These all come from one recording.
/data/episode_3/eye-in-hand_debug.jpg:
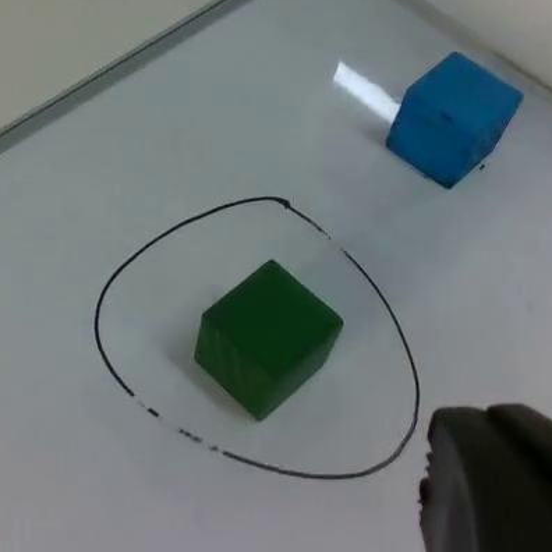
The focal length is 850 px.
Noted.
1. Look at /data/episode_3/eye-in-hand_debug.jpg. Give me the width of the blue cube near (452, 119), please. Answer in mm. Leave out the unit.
64
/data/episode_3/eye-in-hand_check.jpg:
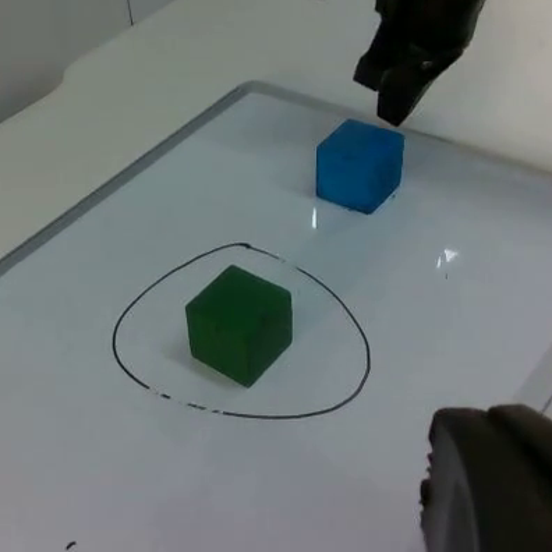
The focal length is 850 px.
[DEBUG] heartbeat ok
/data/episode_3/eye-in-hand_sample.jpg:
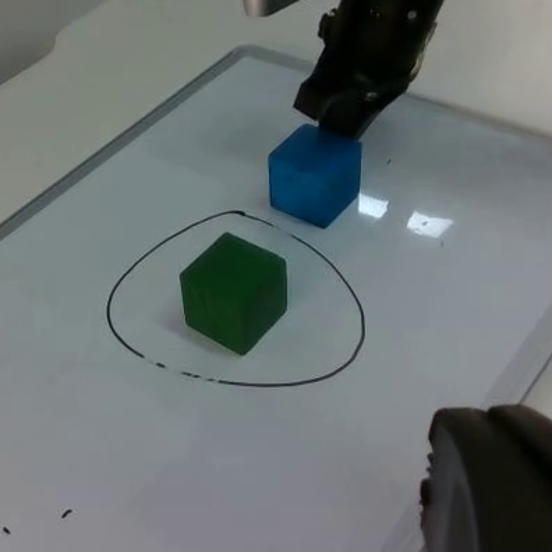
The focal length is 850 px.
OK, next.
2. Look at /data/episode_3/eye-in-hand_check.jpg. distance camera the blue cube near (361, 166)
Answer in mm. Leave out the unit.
642
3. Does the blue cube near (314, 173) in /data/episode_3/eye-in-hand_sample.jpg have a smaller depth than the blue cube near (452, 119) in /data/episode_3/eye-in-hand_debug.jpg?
no
